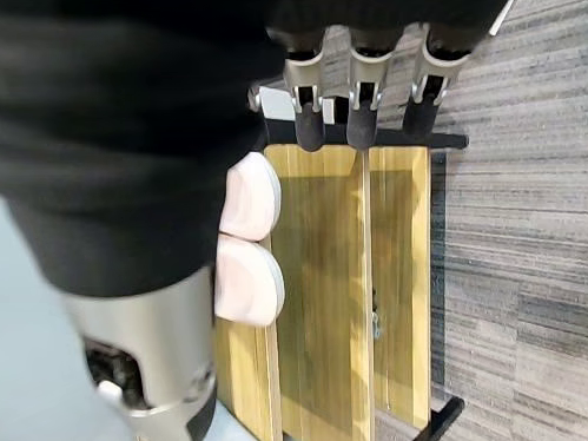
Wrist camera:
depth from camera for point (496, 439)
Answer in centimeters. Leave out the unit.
63.8
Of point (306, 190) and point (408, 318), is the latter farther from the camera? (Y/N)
Y.
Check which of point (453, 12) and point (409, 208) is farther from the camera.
point (409, 208)
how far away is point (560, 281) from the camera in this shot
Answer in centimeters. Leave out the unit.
54.6
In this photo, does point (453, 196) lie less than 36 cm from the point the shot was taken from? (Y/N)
N.
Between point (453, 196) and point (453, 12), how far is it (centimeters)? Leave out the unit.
62.9
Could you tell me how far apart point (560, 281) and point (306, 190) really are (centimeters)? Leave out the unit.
39.8
